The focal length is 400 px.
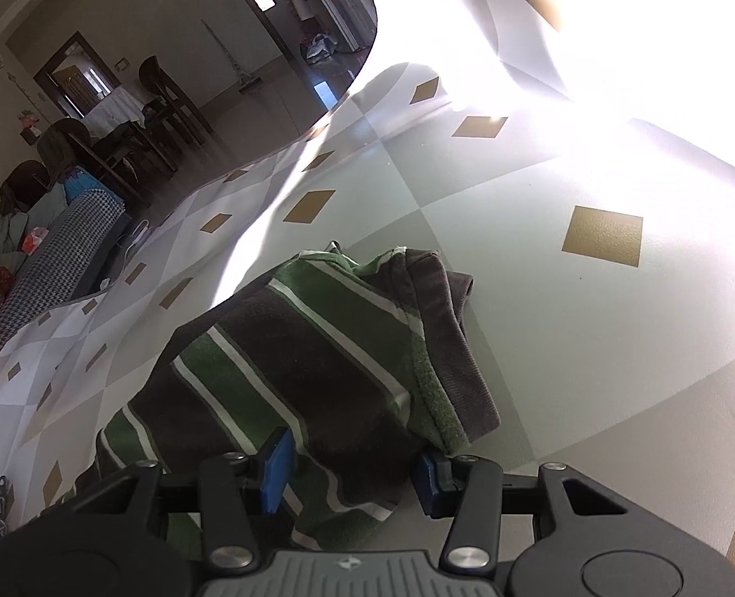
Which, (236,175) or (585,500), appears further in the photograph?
(236,175)

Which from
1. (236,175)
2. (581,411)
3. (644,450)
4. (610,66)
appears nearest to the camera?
(644,450)

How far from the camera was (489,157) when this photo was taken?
29.0cm

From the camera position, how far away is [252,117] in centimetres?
256.1

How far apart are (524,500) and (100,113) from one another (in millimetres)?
2912

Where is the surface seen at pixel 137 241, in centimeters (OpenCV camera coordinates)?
(-111.5, -30.5, 174.3)

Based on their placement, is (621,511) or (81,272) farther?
(81,272)

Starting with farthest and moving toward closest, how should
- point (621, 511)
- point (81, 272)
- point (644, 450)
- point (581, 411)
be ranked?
point (81, 272) > point (581, 411) > point (644, 450) > point (621, 511)

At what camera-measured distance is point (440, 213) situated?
26.6cm

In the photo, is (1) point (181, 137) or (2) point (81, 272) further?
(1) point (181, 137)

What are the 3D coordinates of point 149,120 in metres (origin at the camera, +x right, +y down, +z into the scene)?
(-1.499, -1.306, 2.360)

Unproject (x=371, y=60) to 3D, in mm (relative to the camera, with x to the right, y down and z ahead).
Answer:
(11, -425, 631)

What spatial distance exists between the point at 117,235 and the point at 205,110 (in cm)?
259.6

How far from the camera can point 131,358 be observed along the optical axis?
354mm

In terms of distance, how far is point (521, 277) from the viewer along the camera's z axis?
0.654 ft

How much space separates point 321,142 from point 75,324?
70.6 centimetres

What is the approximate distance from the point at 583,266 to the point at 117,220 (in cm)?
229.9

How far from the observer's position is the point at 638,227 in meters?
0.183

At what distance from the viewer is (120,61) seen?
343.6cm

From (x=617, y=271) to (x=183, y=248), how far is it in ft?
1.784

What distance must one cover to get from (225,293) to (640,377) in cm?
31.3

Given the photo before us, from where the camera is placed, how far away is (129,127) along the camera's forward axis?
214.4 cm

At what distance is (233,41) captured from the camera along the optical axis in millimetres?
3793
